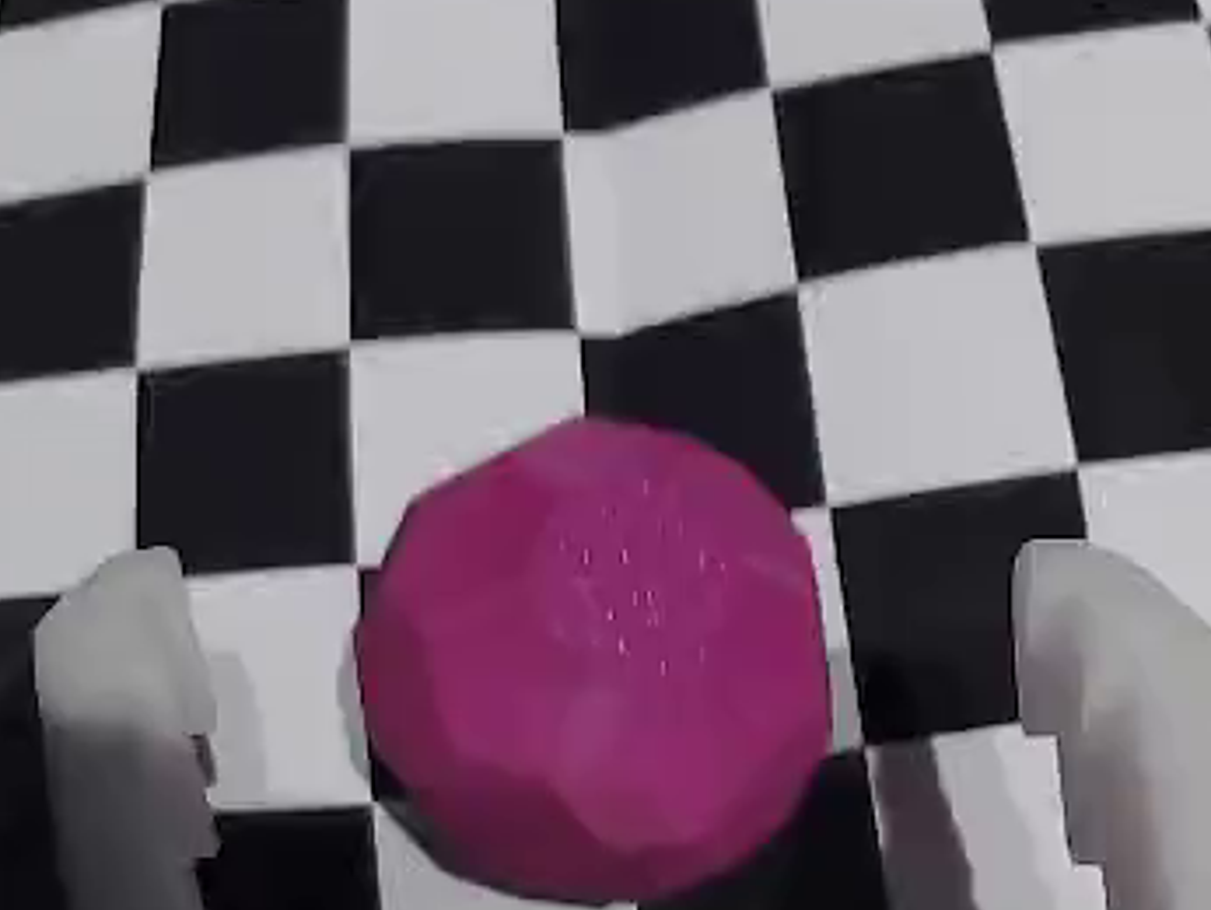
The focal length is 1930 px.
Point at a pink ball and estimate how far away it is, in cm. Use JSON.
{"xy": [593, 677], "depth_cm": 11.9}
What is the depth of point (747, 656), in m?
0.12
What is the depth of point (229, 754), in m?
0.14
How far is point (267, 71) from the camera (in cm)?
17.7
